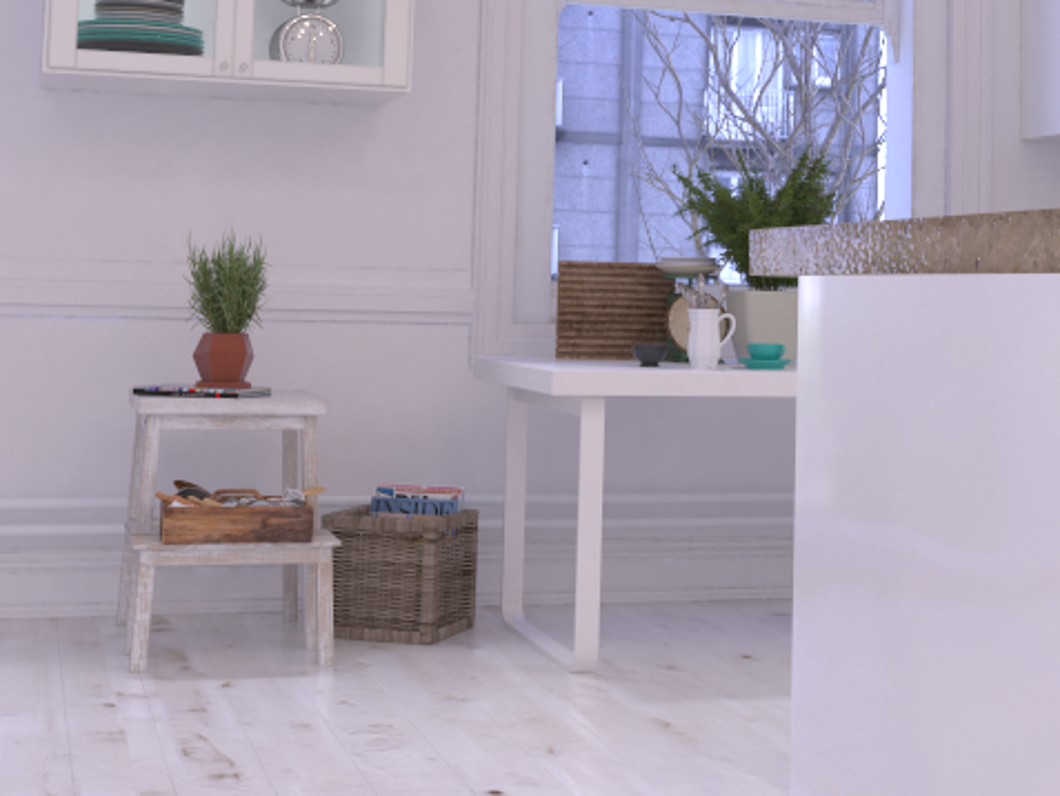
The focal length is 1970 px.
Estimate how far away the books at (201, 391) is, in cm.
434.4
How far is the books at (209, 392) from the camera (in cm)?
434.3
